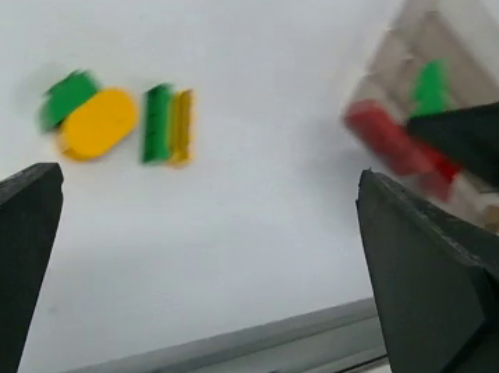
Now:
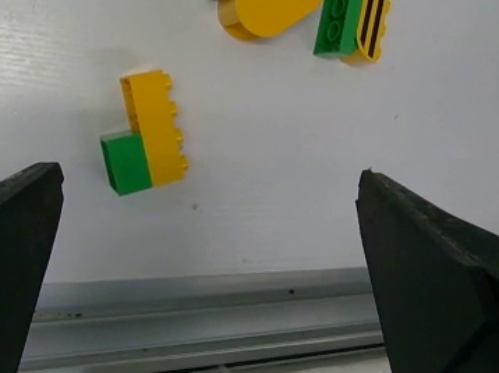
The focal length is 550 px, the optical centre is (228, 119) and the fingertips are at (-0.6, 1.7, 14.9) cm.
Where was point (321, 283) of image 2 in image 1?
[181, 358]
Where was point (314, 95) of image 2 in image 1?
[145, 197]
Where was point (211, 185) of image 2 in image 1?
[66, 289]
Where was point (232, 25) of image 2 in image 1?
[66, 151]
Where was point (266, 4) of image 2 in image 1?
[91, 131]
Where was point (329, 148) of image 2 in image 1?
[166, 240]
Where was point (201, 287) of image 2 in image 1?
out of view
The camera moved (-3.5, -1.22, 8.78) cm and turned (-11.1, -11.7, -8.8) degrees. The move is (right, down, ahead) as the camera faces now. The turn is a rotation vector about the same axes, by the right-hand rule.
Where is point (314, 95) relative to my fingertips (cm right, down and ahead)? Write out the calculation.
Same point in image 1: (145, 197)
Lens distortion: small
Corrected for the turn = (145, 197) rotated by (11.1, 11.7, 8.8) degrees = (255, 85)
Disparity in x = 255 - 314 = -59 px
Pixels from centre = 255 - 228 = 27 px
Depth = (focal length · move right - pixels from centre · move ahead) / disparity = (550 · (-3.5) - 27 · 8.78) / (-59) = (-1925 - 237.06) / (-59) = -2162.06 / (-59) = 36.6 cm
Right of the camera = (x - centre x) · depth / focal length = (314 - 228) · 36.6 / 550 = 5.7 cm
Down from the camera = (y - centre y) · depth / focal length = (95 - 119) · 36.6 / 550 = -1.6 cm
From the fingertips = (right, down, depth) - fingertips = (5.7, -1.6, 36.6) - (-0.6, 1.7, 14.9) = (6.3, -3.3, 21.7) cm
Between the fingers? no
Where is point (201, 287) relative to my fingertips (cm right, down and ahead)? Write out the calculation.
Same point in image 1: out of view, so can't triangulate
Estimated depth ≈ 35.4 cm
Right of the camera = (x - centre x) · depth / focal length = (201 - 228) · 35.4 / 550 = -1.7 cm
Down from the camera = (y - centre y) · depth / focal length = (287 - 119) · 35.4 / 550 = 10.8 cm
From the fingertips = (right, down, depth) - fingertips = (-1.7, 10.8, 35.4) - (-0.6, 1.7, 14.9) = (-1.1, 9.1, 20.5) cm
Between the fingers? no
